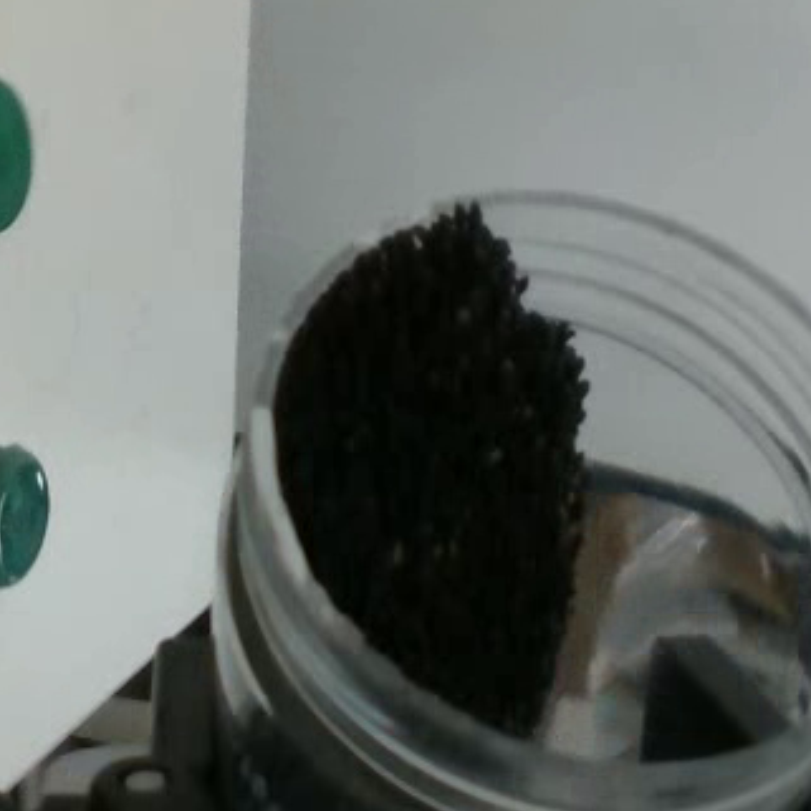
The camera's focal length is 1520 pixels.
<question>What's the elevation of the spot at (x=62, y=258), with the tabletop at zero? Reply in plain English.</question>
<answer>Its height is 0.0 centimetres.</answer>
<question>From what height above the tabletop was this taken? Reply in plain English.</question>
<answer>The camera is at 28.3 centimetres.</answer>
